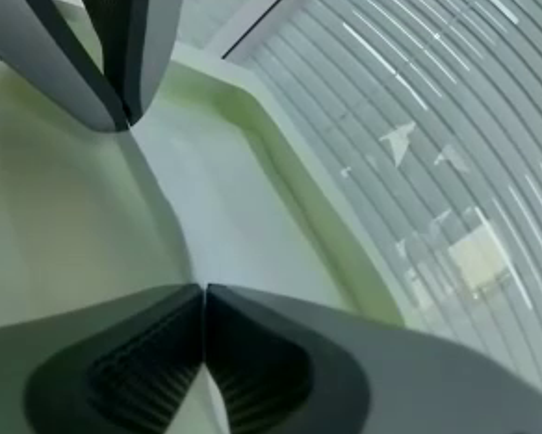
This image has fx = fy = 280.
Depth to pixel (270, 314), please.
Approx. 0.090 m
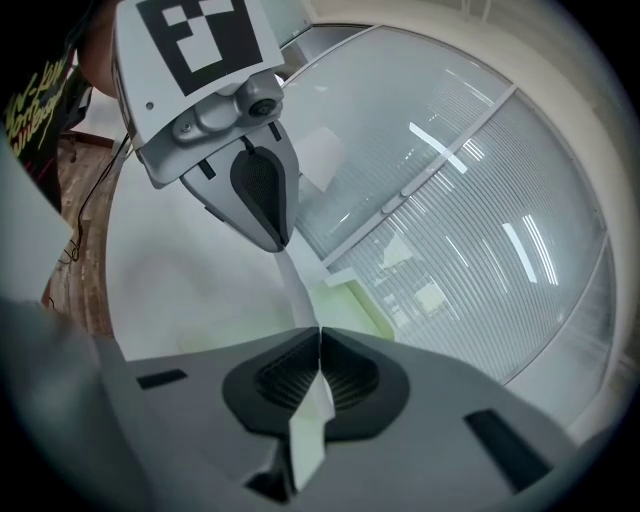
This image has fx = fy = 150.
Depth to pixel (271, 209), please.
Approx. 0.139 m
